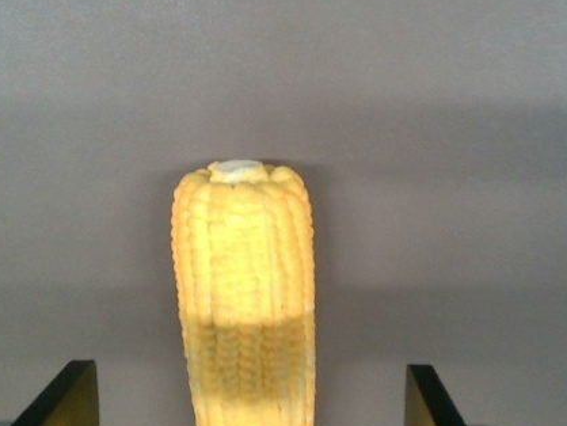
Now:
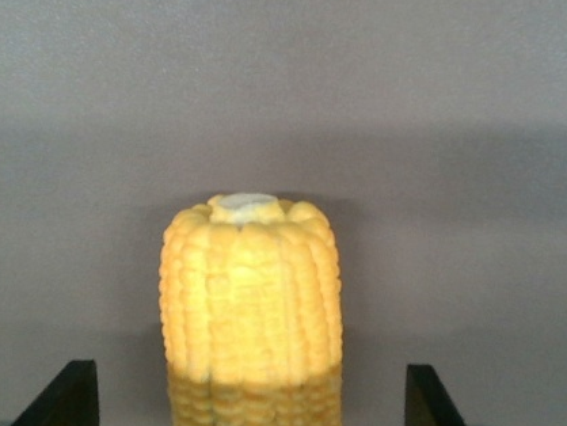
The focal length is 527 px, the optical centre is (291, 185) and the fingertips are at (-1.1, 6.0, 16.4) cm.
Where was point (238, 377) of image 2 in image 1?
[233, 300]
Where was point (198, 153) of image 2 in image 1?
[199, 128]
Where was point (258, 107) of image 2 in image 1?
[249, 90]
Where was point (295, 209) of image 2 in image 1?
[276, 172]
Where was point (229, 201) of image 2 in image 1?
[225, 166]
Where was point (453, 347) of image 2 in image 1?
[428, 296]
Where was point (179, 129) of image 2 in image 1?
[183, 108]
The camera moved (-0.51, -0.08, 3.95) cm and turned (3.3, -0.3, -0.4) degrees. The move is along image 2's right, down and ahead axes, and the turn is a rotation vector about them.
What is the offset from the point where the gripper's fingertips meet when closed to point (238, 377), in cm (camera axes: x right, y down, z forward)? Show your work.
Same point in image 1: (233, 300)
Lens distortion: small
Corrected for the turn = (233, 300) rotated by (-3.3, 0.3, 0.4) degrees = (234, 332)
Shift in y = 332 - 377 = -45 px
Pixels from centre = 332 - 185 = 147 px
Depth = (focal length * move down - pixels from centre * move ahead) / shift = (527 * (-0.08) - 147 * 3.95) / (-45) = (-42.16 - 580.65) / (-45) = -622.81 / (-45) = 13.8 cm
Right of the camera = (x - centre x) * depth / focal length = (238 - 291) * 13.8 / 527 = -1.4 cm
Down from the camera = (y - centre y) * depth / focal length = (377 - 185) * 13.8 / 527 = 5.0 cm
Offset = (right, down, depth) - fingertips = (-1.4, 5.0, 13.8) - (-1.1, 6.0, 16.4) = (-0.3, -1.0, -2.6) cm
Would the fingertips close on that exact spot? maybe
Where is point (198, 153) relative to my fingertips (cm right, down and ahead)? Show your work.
Same point in image 1: (199, 128)
Lens distortion: small
Corrected for the turn = (199, 128) rotated by (-3.3, 0.3, 0.4) degrees = (203, 158)
Shift in x = 203 - 198 = 5 px, too small to triangulate
Depth ≈ 16.9 cm
Right of the camera = (x - centre x) * depth / focal length = (198 - 291) * 16.9 / 527 = -3.0 cm
Down from the camera = (y - centre y) * depth / focal length = (153 - 185) * 16.9 / 527 = -1.0 cm
Offset = (right, down, depth) - fingertips = (-3.0, -1.0, 16.9) - (-1.1, 6.0, 16.4) = (-1.9, -7.0, 0.5) cm
Would the fingertips close on that exact spot? no
